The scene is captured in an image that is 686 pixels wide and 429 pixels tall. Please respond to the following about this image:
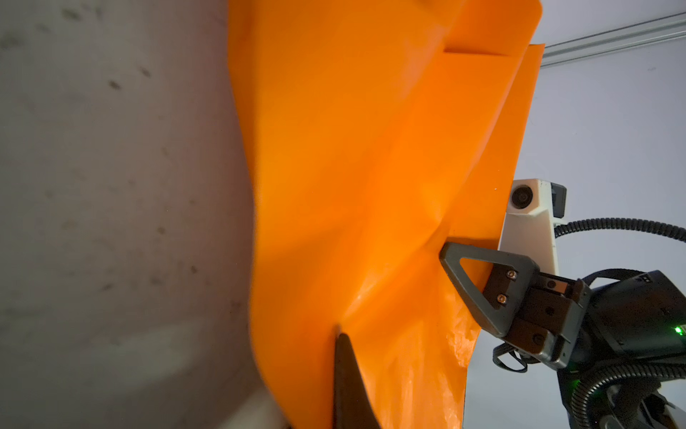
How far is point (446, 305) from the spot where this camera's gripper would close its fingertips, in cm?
13.6

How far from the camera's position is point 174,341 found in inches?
2.61

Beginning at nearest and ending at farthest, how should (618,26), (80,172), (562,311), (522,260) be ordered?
(80,172) → (562,311) → (522,260) → (618,26)

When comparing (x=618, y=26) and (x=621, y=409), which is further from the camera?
(x=618, y=26)

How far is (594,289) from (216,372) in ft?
1.09

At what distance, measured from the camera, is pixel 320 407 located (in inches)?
2.43

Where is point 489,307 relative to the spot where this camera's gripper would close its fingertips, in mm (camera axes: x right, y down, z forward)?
(124, 21, 100)

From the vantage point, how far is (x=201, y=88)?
0.06 metres

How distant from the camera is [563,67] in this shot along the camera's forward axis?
53.3cm

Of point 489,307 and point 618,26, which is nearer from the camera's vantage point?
point 489,307

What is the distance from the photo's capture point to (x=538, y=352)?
173 millimetres

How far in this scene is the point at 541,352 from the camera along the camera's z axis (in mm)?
173

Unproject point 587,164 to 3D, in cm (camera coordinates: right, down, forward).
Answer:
(53.7, -9.4, 51.5)

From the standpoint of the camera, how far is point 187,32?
0.06 meters

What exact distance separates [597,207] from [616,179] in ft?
0.20

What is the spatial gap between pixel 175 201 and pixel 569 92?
0.76 metres

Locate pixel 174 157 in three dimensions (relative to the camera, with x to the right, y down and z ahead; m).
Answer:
(-0.041, -0.013, 0.062)

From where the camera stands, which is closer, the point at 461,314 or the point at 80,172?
the point at 80,172

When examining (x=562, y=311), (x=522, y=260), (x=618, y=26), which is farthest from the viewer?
(x=618, y=26)

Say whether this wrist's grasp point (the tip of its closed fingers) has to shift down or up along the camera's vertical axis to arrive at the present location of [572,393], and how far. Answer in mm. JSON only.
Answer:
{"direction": "down", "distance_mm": 107}

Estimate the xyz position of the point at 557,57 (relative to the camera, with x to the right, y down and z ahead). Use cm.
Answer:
(48.1, -31.3, 52.3)

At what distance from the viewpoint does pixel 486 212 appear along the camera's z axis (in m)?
0.20

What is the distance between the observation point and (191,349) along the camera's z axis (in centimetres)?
7.0

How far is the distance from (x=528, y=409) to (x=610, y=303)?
573 mm

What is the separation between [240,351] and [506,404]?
816mm

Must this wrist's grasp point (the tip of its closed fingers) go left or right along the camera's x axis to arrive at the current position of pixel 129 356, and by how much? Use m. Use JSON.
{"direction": "left", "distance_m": 0.049}

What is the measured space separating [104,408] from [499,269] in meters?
0.25
